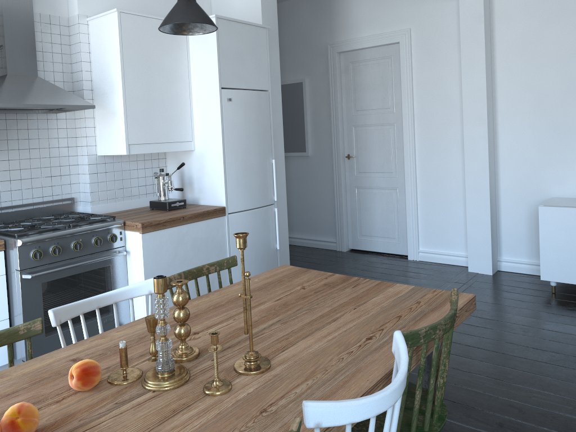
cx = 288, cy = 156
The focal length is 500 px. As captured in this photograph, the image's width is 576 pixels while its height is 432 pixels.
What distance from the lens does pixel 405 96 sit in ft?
17.3

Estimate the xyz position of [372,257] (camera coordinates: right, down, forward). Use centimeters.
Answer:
(95, 113, 553)

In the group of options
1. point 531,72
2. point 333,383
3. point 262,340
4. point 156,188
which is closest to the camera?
point 333,383

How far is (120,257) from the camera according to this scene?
3.37 m

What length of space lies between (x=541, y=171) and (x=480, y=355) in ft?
7.09

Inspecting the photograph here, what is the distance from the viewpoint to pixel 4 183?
3.41 meters

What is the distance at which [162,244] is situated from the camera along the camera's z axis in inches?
135

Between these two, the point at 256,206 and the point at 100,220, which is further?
the point at 256,206

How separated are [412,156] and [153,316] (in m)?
4.11

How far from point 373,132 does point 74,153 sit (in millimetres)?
3198

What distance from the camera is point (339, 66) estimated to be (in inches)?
229

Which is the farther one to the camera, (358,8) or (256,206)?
(358,8)

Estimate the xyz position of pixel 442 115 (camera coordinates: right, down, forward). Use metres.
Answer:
(1.58, -0.42, 5.07)

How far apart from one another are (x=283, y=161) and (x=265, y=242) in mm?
792

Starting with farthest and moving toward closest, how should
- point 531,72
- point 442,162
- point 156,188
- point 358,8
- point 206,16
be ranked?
point 358,8 → point 442,162 → point 531,72 → point 156,188 → point 206,16

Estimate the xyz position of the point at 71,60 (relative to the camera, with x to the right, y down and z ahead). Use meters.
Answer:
(-1.66, -0.74, 3.79)

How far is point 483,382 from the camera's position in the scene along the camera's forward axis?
2727mm

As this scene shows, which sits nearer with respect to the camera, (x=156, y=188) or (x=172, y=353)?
(x=172, y=353)

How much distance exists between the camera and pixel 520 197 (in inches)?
184

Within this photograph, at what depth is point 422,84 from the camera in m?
5.19

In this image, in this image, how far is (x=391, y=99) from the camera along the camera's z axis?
18.0 feet

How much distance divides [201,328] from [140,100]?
7.36ft

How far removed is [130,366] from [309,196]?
4.70 metres
